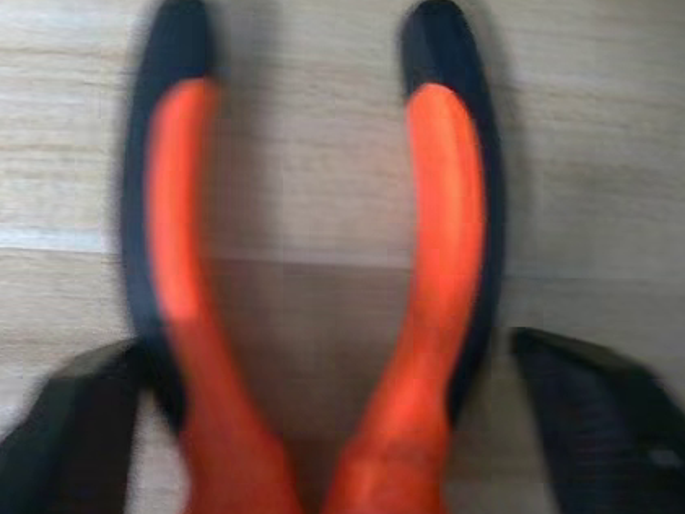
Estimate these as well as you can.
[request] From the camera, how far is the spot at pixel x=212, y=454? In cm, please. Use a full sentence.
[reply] The depth of the spot at pixel x=212, y=454 is 8.9 cm.
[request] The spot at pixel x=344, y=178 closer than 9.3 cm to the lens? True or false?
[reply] false
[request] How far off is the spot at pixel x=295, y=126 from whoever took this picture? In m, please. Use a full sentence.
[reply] The range from the camera to the spot at pixel x=295, y=126 is 0.120 m.
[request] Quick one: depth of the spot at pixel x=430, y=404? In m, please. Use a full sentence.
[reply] The spot at pixel x=430, y=404 is at a depth of 0.099 m.
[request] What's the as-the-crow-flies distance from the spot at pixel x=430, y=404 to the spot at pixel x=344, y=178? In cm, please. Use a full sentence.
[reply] Between the spot at pixel x=430, y=404 and the spot at pixel x=344, y=178, the distance is 4.5 cm.
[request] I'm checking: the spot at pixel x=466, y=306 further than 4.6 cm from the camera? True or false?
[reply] true
